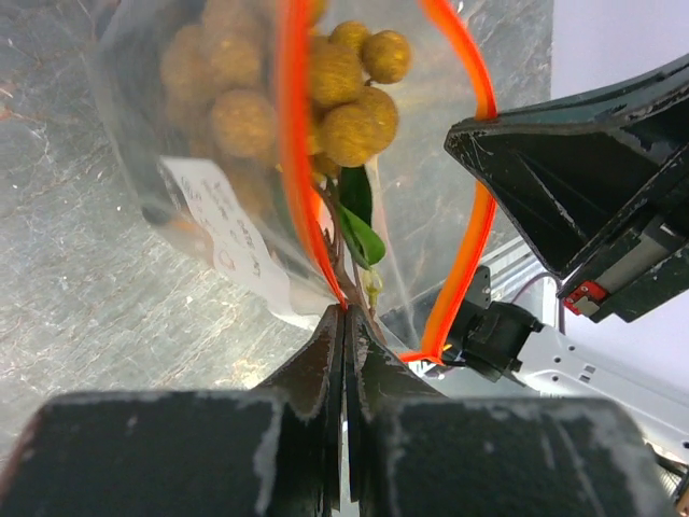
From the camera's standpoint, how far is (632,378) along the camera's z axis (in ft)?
1.249

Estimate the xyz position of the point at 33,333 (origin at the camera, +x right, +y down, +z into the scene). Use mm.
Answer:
(-233, 55, 305)

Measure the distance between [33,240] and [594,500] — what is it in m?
0.355

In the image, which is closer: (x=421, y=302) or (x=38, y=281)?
(x=38, y=281)

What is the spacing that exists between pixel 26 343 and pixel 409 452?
0.368 metres

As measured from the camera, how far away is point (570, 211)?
6.23 inches

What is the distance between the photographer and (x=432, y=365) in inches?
23.59

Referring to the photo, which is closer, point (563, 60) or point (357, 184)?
point (357, 184)

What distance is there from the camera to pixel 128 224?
1.061 ft

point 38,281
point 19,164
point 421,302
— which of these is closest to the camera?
point 19,164

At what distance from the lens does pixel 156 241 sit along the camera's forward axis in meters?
0.340

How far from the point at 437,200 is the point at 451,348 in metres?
0.185

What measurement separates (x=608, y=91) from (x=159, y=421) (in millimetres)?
171

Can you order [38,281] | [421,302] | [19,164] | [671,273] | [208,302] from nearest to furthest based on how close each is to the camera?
[671,273] → [19,164] → [38,281] → [208,302] → [421,302]

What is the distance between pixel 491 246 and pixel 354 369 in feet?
1.867

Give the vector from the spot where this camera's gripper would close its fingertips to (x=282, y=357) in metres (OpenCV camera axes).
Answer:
(-0.070, 0.086, 0.296)

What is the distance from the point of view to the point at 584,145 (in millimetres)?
141

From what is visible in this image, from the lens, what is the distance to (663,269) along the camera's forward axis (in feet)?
0.426

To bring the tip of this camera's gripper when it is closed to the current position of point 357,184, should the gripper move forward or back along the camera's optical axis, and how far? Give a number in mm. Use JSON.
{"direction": "forward", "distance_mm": 23}

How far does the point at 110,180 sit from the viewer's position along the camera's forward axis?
30.8 cm

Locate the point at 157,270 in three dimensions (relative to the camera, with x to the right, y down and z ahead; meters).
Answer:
(-0.160, 0.011, 0.346)

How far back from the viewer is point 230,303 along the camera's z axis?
15.49 inches

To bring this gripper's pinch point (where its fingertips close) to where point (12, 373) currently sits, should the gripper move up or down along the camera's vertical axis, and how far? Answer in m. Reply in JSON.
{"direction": "down", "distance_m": 0.065}

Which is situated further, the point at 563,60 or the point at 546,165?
the point at 563,60

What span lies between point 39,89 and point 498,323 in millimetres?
458

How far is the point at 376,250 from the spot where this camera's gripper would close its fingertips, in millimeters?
42

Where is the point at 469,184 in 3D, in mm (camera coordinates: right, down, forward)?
(156, -96, 550)
